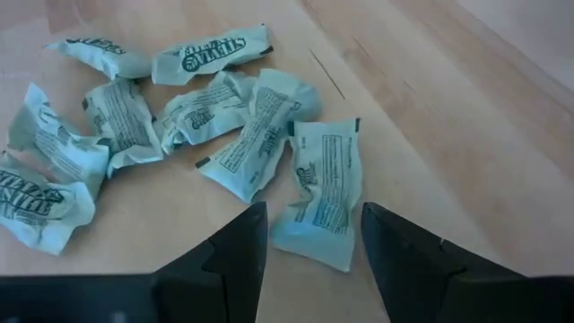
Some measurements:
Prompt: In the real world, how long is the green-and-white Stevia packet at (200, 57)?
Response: 6.0 centimetres

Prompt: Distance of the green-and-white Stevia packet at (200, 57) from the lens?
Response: 14.1 centimetres

